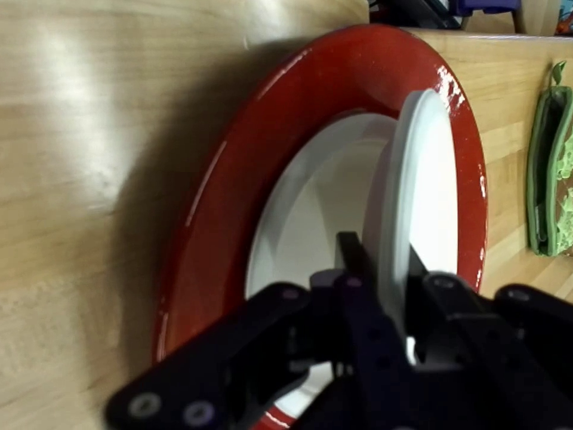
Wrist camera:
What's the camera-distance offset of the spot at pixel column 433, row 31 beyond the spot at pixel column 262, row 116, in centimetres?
~11.7 centimetres

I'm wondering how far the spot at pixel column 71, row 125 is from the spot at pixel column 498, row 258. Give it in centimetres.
~38.3 centimetres

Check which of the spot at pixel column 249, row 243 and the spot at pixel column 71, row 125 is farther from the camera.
the spot at pixel column 249, row 243

